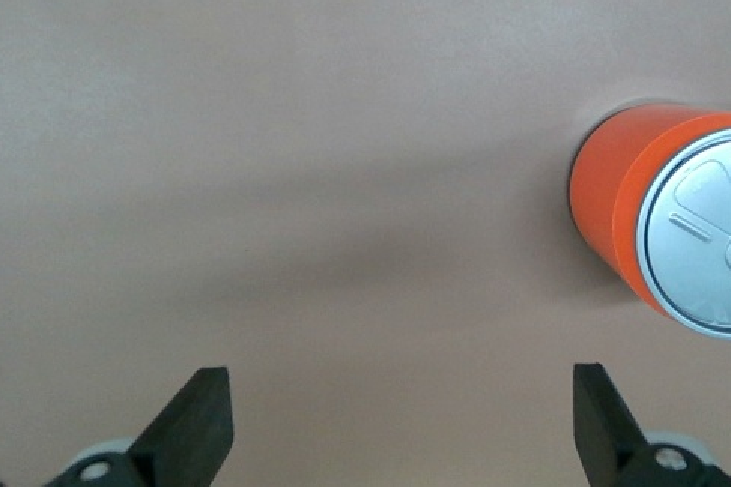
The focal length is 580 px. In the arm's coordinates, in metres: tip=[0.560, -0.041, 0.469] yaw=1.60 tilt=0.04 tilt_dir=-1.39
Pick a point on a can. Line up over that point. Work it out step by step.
Can: pixel (719, 212)
Going straight down, the gripper lands at: (443, 163)
Error right in the picture ≈ 0.210 m
Error up in the picture ≈ -0.014 m
Picture right, in the arm's axes = (cos(yaw), sin(yaw)) = (cos(1.60), sin(1.60)) = (-0.029, 1.000)
Picture up, in the arm's axes = (-sin(yaw), cos(yaw)) = (-1.000, -0.029)
Move = error right × picture right + error up × picture up = 0.210 × (-0.029, 1.000) + (-0.014) × (-1.000, -0.029) = (0.008, 0.210) m
New position = tip + move = (0.560, -0.041) + (0.008, 0.210) = (0.568, 0.169) m
Distance to move = √(0.008² + 0.210²) = 0.210 m
Already lined up (within 0.02 m)? 0.210 ≥ 0.02, so no
